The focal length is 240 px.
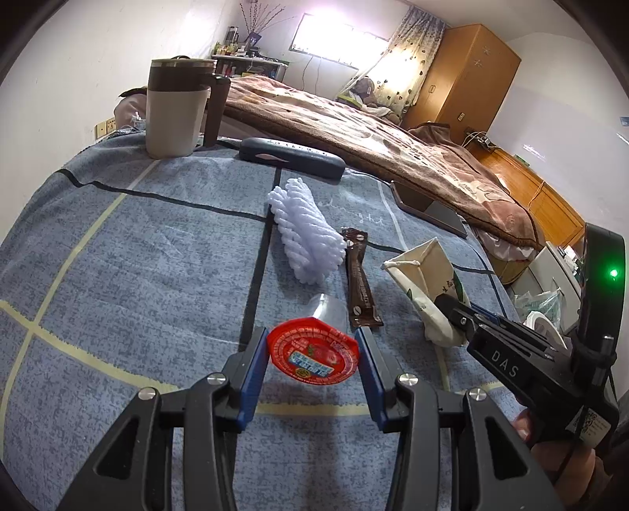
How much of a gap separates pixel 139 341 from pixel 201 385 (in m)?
0.073

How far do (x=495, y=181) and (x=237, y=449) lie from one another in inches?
71.31

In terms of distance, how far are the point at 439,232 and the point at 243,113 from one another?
0.531 m

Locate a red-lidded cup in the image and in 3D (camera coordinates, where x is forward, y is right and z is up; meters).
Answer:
(313,352), at (0.107, 0.001, -0.037)

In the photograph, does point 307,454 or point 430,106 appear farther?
point 430,106

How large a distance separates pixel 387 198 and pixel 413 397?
32.1 centimetres

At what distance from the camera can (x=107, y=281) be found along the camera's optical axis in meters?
0.123

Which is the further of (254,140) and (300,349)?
(254,140)

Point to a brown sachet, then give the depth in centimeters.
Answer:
[359,283], 18.8 centimeters

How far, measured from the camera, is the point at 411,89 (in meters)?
1.919

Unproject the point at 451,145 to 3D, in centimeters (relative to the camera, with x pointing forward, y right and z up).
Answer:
(160.1, 119.1, 107.2)

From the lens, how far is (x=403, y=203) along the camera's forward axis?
0.336m

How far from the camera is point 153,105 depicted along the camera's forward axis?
0.616ft

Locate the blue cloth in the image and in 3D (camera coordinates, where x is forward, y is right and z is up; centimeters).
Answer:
(118,275), at (12.9, -13.4, -0.3)

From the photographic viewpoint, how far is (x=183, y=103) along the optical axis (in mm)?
195

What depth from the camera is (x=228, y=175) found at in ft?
0.811

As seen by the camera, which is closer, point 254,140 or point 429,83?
point 254,140

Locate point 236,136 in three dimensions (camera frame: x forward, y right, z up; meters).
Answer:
(0.534, -0.193, 0.346)

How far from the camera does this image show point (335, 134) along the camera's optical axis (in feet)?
2.525

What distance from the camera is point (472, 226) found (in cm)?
74.3
